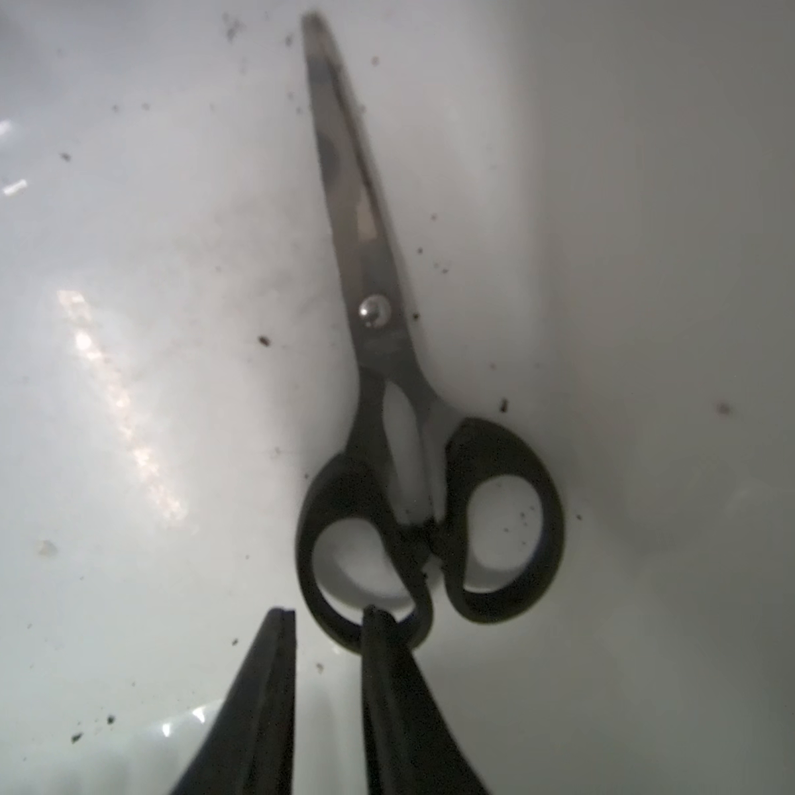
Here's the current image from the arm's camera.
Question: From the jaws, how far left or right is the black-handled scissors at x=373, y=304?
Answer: Right by 7mm.

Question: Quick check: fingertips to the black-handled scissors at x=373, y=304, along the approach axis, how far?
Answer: 17mm.

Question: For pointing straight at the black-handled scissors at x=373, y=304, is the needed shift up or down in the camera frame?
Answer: Up.

